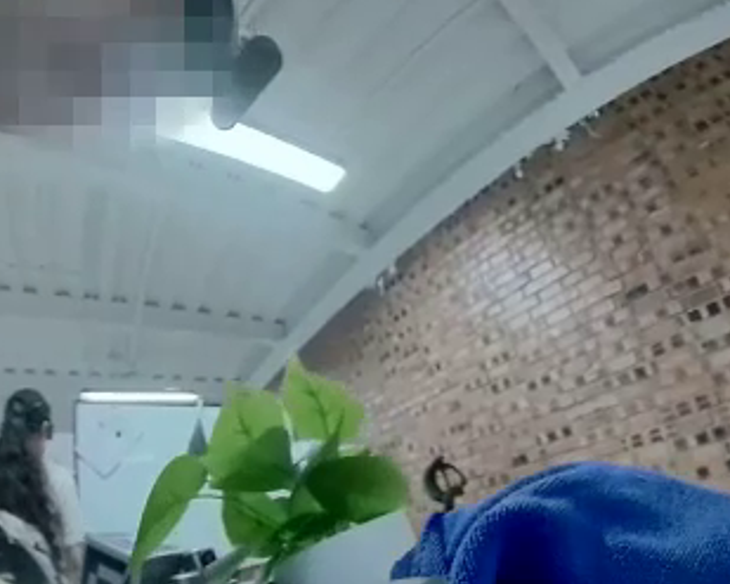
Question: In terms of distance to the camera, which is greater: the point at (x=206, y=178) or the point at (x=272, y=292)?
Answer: The point at (x=272, y=292).

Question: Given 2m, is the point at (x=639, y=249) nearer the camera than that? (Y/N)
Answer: Y.

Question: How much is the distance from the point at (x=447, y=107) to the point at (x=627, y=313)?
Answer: 1.62m.

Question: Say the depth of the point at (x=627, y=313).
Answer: 1.23m.

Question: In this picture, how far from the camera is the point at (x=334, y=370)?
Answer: 2.96m.

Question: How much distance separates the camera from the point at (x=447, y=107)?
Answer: 2.16m.

